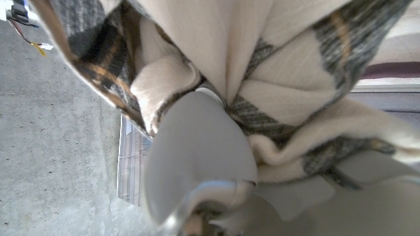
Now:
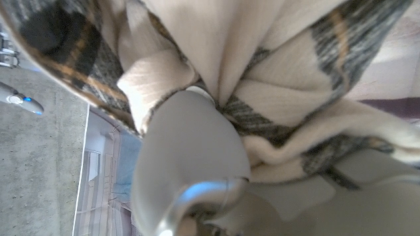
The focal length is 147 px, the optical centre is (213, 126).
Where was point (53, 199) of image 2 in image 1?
[100, 147]
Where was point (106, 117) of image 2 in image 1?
hidden
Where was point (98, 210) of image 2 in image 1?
[133, 157]
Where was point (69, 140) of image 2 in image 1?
[106, 103]
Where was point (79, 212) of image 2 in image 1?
[121, 157]
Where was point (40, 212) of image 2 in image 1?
[93, 156]
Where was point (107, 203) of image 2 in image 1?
[138, 153]
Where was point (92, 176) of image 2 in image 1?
[128, 131]
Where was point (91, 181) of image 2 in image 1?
[127, 135]
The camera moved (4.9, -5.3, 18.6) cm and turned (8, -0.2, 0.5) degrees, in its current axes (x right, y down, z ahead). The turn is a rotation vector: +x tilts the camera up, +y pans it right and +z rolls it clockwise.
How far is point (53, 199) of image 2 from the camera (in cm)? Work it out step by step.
Same point in image 1: (100, 147)
Lens distortion: small, but non-square pixels can throw off triangulation
Estimated depth ≈ 64.0 cm
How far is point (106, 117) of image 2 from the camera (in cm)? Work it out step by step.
Same point in image 1: hidden, so can't triangulate
Estimated depth ≈ 69.4 cm
